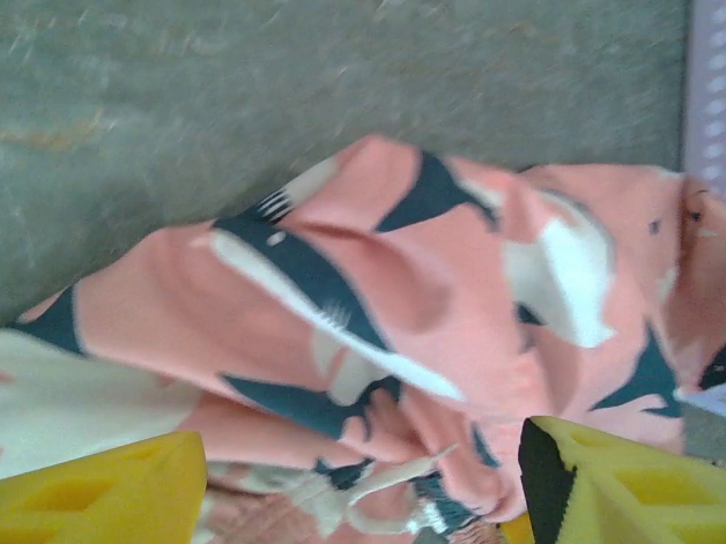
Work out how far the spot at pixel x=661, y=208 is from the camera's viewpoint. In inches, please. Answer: 11.8 in
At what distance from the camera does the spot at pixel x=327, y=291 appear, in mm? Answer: 150 mm
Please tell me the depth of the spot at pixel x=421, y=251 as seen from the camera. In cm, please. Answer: 16.1 cm
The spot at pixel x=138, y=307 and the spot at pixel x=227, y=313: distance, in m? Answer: 0.029 m
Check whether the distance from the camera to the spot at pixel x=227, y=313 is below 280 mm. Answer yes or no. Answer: Yes
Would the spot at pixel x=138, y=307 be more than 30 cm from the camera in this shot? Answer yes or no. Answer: No
